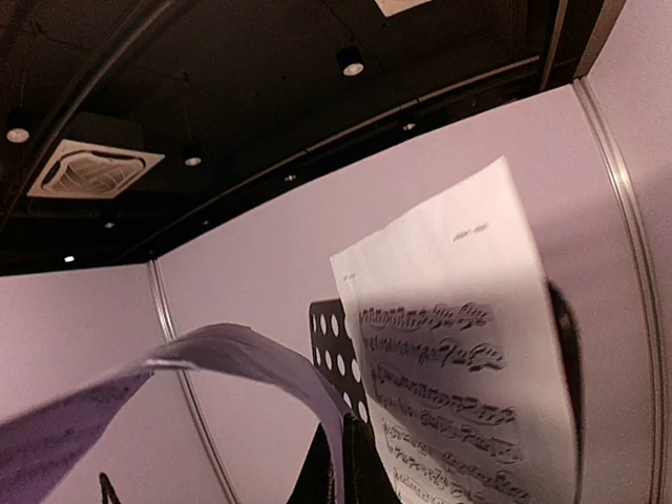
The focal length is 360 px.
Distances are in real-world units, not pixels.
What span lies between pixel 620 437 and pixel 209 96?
10.401ft

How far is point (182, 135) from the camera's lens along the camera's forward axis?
2981 mm

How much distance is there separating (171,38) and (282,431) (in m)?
2.373

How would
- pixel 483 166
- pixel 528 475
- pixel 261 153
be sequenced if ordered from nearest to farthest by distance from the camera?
pixel 528 475
pixel 483 166
pixel 261 153

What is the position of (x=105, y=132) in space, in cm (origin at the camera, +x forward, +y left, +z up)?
(210.9, 167.5, 84.3)

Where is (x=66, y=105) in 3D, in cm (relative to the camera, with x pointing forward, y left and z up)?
(173.3, 176.8, 94.0)

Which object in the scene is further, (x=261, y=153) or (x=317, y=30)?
(x=261, y=153)

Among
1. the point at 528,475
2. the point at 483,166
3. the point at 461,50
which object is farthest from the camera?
the point at 461,50

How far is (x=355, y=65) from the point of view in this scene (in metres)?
2.065

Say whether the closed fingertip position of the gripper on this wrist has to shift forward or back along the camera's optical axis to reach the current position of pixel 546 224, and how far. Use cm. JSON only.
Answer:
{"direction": "forward", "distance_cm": 47.6}

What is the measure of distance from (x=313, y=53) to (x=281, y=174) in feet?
4.694

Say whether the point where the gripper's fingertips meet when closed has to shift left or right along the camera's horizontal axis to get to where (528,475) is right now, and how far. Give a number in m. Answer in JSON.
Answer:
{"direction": "right", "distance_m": 0.081}

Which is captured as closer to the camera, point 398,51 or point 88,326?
point 88,326

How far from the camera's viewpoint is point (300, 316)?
2.601 feet

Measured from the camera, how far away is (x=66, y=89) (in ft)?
5.624

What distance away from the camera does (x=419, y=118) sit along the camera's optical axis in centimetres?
329.8

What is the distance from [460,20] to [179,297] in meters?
2.960

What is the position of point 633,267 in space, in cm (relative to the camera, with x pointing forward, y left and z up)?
(49.8, -54.0, -3.2)

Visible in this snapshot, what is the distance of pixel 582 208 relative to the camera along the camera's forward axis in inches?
21.17

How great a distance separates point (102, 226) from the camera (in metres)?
3.411

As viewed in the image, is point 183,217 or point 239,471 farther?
point 183,217

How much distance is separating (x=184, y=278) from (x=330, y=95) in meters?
2.759

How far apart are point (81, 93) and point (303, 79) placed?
182.9 centimetres

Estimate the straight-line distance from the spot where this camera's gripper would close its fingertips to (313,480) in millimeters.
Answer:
31

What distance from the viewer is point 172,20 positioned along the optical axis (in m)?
1.784

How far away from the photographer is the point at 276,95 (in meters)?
2.950

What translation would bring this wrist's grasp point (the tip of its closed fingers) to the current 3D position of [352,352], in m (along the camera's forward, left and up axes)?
(0.228, -0.012, -0.042)
